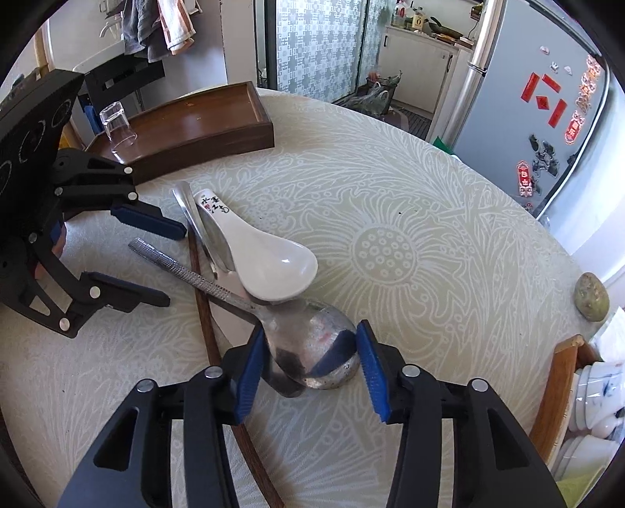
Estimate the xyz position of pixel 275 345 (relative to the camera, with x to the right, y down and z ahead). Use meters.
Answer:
(-0.018, 0.040, 0.113)

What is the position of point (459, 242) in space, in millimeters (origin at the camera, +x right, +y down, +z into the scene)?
(121, -18, 169)

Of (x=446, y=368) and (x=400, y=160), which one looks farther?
(x=400, y=160)

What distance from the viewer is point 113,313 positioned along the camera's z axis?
0.125 m

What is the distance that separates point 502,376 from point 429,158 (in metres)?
0.230

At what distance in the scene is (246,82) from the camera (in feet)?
0.900

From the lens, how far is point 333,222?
171 mm

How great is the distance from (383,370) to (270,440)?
7.4cm

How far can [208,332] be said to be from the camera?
124mm

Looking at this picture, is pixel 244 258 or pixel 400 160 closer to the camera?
pixel 244 258

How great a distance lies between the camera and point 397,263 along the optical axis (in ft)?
0.509

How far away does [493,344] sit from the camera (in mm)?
125

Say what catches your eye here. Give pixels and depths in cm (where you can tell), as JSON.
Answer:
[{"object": "stone", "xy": [592, 297]}, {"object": "metal spoon", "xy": [313, 352], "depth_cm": 11.4}, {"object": "white ceramic spoon", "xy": [270, 262], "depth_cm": 13.1}, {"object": "empty brown wooden tray", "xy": [203, 125], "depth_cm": 23.2}, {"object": "brown chopstick", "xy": [207, 324], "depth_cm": 12.6}, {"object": "upturned glass", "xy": [117, 125]}]

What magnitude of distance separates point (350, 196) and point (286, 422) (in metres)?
0.165

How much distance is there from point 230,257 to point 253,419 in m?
0.099

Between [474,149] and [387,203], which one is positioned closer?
[387,203]

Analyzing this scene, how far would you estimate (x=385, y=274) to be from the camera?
150 mm

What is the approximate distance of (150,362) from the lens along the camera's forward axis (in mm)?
112
